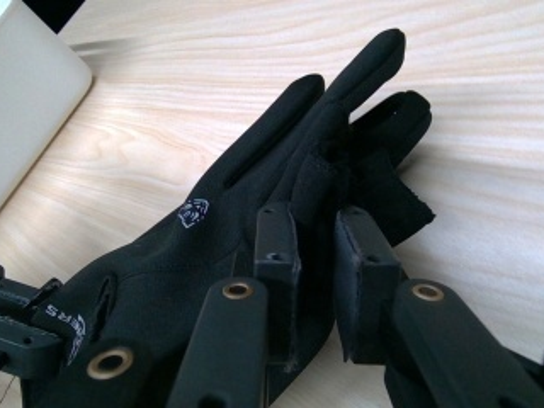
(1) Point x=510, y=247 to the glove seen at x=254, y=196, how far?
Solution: around 0.093 m
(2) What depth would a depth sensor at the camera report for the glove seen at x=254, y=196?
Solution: around 0.131 m
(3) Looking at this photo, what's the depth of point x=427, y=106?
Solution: around 0.130 m
